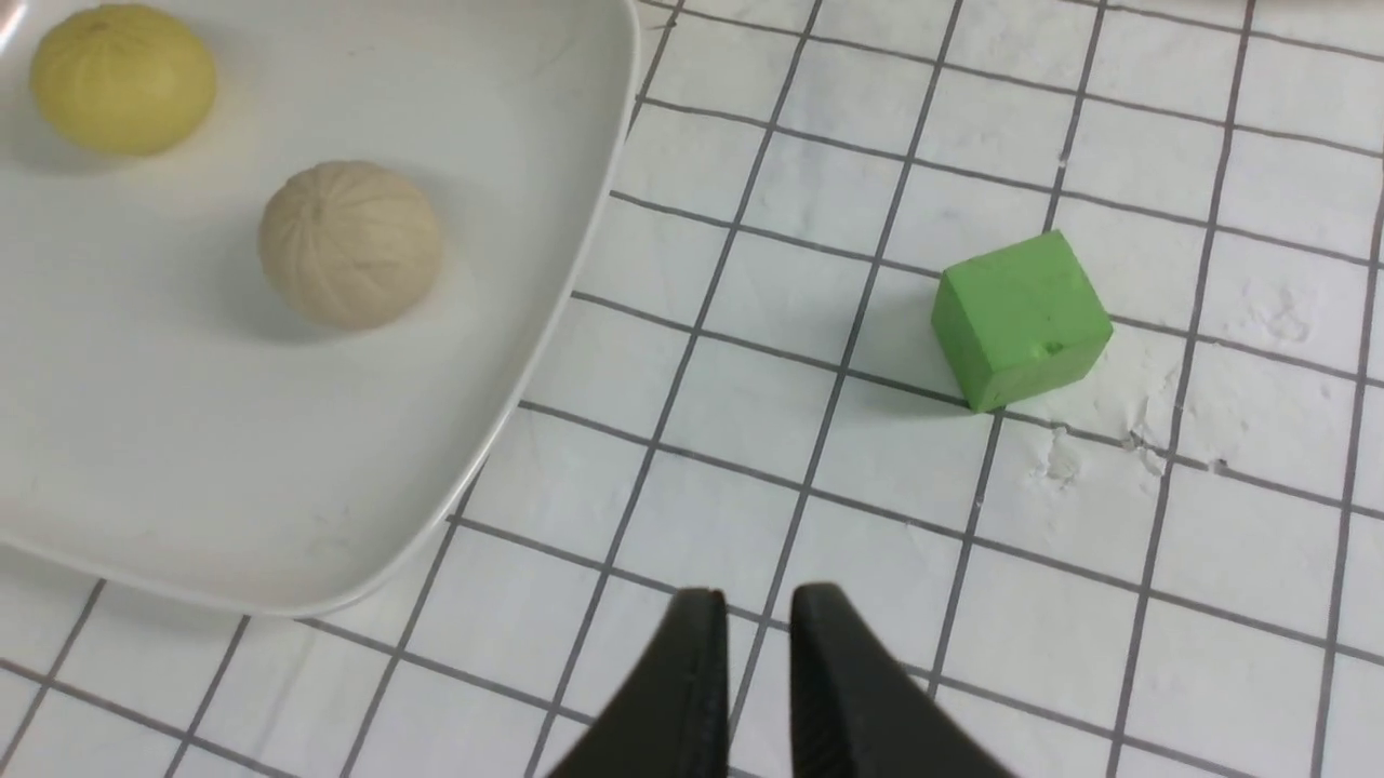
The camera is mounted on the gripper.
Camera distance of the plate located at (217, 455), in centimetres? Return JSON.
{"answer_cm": 29.5}
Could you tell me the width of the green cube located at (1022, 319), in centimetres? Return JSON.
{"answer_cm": 4.7}
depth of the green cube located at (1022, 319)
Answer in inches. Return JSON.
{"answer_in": 10.4}
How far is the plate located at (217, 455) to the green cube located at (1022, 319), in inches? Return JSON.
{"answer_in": 9.3}
